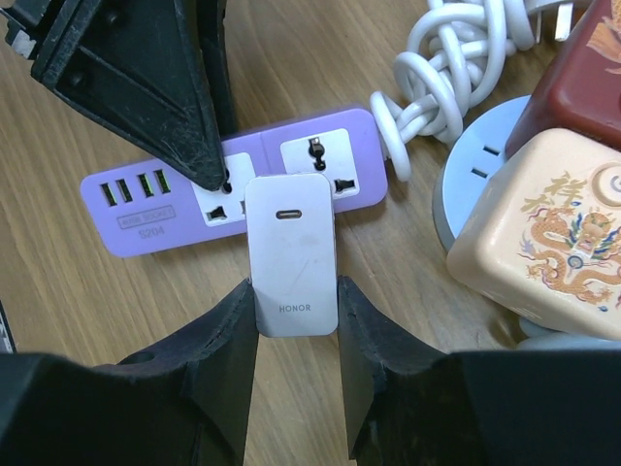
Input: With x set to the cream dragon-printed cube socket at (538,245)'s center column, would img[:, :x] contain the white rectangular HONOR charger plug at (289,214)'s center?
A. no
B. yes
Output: B
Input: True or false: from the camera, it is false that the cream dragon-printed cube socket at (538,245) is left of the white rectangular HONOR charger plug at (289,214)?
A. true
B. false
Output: A
